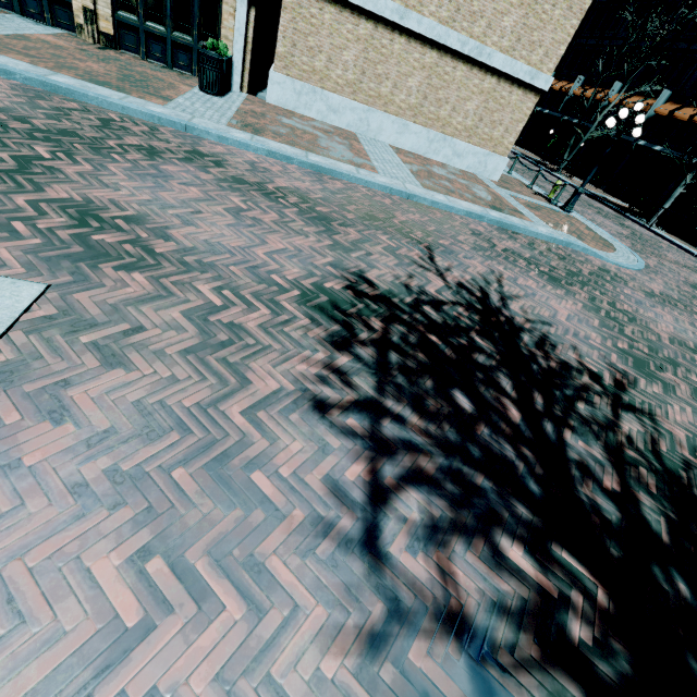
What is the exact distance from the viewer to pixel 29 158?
173 inches

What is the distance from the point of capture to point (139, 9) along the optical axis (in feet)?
32.9

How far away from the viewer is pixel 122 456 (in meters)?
2.11

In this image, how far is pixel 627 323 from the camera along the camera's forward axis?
667 cm

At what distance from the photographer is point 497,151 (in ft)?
44.8

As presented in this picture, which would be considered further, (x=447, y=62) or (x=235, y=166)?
(x=447, y=62)

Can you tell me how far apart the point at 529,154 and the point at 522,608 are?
42168mm

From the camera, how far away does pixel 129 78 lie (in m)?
8.39

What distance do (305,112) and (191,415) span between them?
12839 mm

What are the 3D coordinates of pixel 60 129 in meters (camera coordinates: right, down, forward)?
(-4.42, -3.36, 5.34)

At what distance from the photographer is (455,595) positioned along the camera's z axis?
2.10m

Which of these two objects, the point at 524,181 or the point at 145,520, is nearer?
the point at 145,520

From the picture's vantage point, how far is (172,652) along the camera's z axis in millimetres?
1562

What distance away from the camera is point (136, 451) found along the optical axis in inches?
85.0

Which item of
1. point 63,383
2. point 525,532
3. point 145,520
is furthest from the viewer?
point 525,532

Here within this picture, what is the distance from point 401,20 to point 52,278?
12868 millimetres

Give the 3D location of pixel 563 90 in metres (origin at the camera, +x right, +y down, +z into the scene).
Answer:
(20.50, -24.55, 33.22)

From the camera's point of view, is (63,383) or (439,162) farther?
(439,162)

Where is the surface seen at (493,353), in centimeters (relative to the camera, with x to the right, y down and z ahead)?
(181, 6, 434)

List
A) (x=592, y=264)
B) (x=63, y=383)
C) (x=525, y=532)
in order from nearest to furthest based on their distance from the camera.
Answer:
(x=63, y=383)
(x=525, y=532)
(x=592, y=264)

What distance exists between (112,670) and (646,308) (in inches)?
401

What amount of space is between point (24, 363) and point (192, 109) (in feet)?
26.3

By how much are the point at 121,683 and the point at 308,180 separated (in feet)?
24.8
